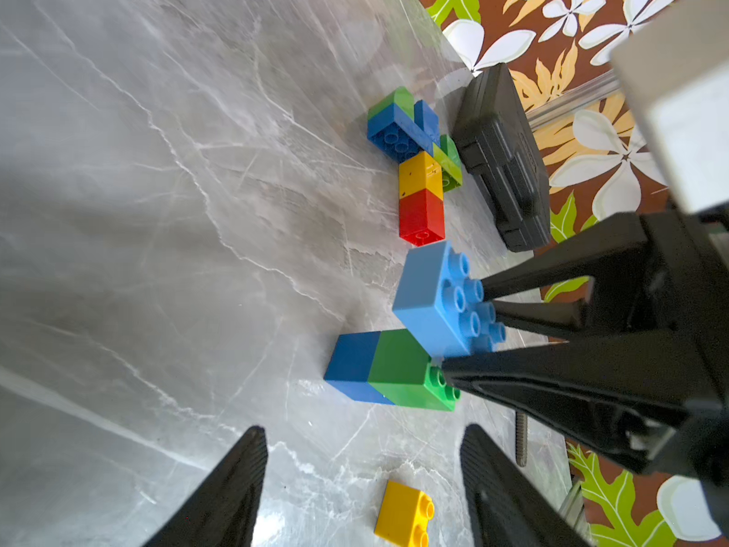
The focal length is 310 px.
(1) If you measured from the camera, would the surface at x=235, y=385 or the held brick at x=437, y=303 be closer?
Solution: the held brick at x=437, y=303
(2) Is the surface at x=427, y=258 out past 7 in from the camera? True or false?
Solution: false
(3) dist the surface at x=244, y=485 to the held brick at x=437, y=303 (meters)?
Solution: ~0.077 m
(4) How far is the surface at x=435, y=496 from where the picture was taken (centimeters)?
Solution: ~26.6 cm
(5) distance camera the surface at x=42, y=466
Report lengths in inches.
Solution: ~4.2 in
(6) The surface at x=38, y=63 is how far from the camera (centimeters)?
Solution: ~12.3 cm
